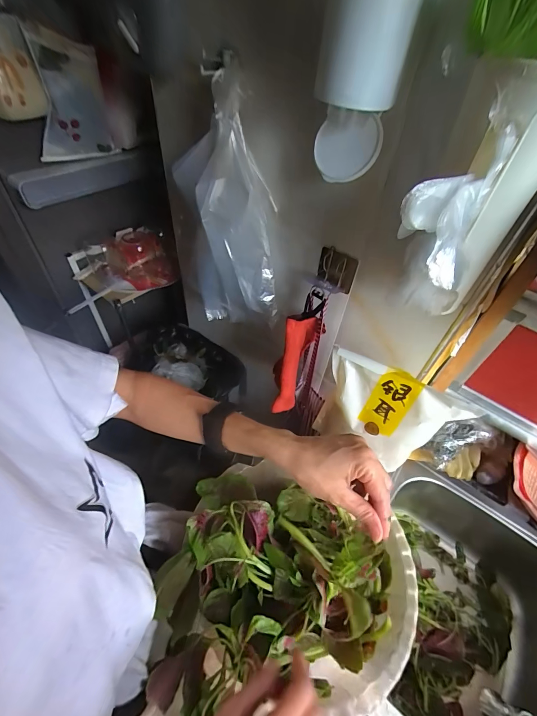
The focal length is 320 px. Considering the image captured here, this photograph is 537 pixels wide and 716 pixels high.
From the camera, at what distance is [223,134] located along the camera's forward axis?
1.521ft

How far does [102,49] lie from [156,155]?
0.217 m

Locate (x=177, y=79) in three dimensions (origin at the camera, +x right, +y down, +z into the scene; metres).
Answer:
(-0.143, -0.437, 0.495)

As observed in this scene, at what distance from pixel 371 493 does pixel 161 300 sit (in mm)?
948

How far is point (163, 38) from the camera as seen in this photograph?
0.452 metres

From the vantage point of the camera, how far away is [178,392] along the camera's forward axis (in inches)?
15.19

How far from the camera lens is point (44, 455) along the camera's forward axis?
9.33 inches

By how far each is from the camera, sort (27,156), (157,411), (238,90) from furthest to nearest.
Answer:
(27,156)
(238,90)
(157,411)

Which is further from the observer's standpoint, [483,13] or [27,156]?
[27,156]

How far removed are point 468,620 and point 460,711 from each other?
0.139 meters

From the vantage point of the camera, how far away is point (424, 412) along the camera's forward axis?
448mm

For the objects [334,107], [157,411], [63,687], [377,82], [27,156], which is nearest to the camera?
[63,687]

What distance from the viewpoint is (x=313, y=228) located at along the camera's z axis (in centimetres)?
57.5

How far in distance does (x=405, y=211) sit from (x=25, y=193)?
2.303 feet

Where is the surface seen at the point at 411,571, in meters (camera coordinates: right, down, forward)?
(0.203, 0.303, 0.448)

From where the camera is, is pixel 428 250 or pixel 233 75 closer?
pixel 428 250

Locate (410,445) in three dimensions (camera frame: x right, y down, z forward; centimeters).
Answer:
(23.1, 14.2, 51.5)

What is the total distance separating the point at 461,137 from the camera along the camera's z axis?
1.089ft

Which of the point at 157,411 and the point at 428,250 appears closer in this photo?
the point at 428,250

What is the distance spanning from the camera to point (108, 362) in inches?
12.68

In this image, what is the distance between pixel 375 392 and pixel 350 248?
276mm

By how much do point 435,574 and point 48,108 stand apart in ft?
3.968

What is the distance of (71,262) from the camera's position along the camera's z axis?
2.580ft
